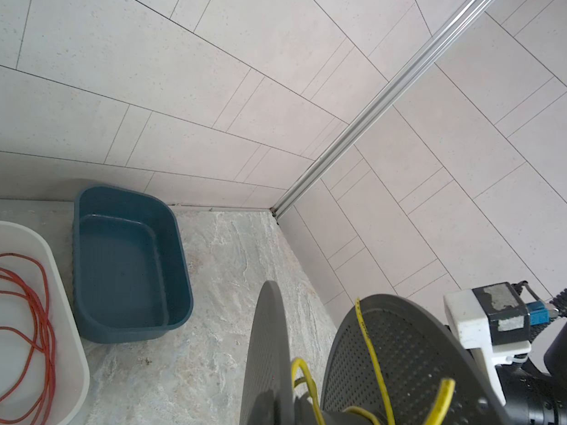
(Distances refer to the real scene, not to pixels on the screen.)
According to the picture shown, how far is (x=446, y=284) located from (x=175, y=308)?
2.048 ft

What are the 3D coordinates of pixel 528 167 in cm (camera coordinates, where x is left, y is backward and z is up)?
(-51.1, -66.1, 8.6)

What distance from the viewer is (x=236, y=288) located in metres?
0.655

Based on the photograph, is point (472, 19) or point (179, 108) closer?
point (179, 108)

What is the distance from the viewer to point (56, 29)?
0.354 meters

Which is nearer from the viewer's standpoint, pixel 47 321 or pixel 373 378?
pixel 373 378

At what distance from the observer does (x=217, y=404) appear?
47.3 cm

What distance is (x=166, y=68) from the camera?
45.9cm

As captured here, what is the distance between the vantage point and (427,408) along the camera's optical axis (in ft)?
0.370

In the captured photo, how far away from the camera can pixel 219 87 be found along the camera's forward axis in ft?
1.760

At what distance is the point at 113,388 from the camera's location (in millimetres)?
392

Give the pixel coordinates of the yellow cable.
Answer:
(373, 357)

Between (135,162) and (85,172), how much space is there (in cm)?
8.2

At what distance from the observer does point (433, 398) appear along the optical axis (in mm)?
111

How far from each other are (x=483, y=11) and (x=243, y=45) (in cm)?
57.4

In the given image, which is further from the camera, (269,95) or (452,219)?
(452,219)

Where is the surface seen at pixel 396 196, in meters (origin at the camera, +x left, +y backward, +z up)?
(-0.293, -0.811, 0.035)
